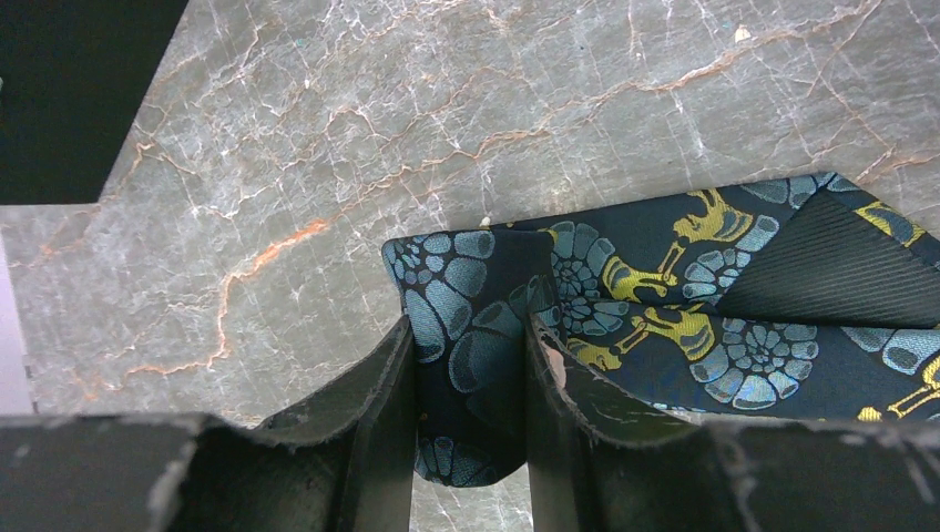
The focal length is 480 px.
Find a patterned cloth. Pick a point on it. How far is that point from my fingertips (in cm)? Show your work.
Where the fingertips would meet: at (471, 327), depth ≈ 14.9 cm
Patterned cloth: at (624, 272), depth ≈ 16.9 cm
Forward = object depth − fingertip depth = 16.9 − 14.9 = 2.0 cm
Right of the fingertips ≈ 5.4 cm
Down from the fingertips ≈ -1.7 cm
Distance = √(forward² + right² + down²) = √(2.0² + 5.4² + (-1.7)²) = 6.0 cm
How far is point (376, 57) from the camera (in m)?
0.20
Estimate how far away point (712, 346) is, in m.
0.15
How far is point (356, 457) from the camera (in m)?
0.07
